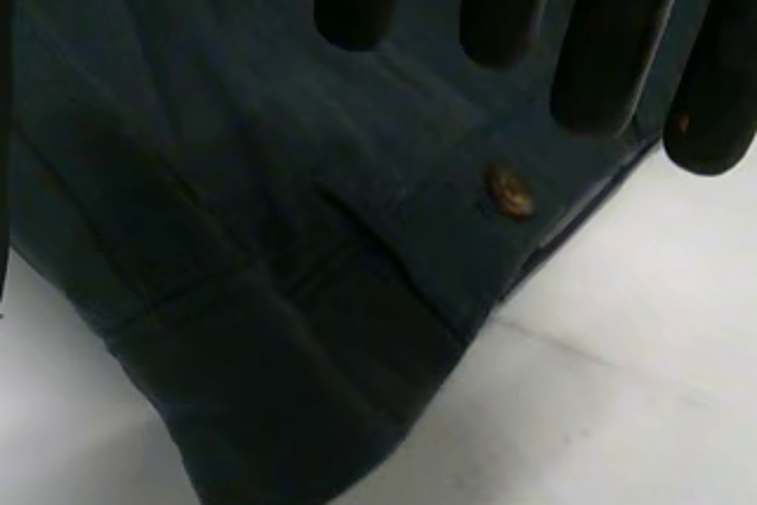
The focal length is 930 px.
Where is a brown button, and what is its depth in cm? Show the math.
Pixel: (512, 194)
Opposite edges: (495, 166), (524, 218)
Apparent size = sqrt((524 - 495)^2 + (218 - 166)^2) = 60 px
True size: about 1.9 cm
Distance = focal length * true size / apparent size = 930 * 1.9 / 60 = 29.4 cm
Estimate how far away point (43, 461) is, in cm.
18.8
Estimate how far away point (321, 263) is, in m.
0.246
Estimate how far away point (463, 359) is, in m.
0.254
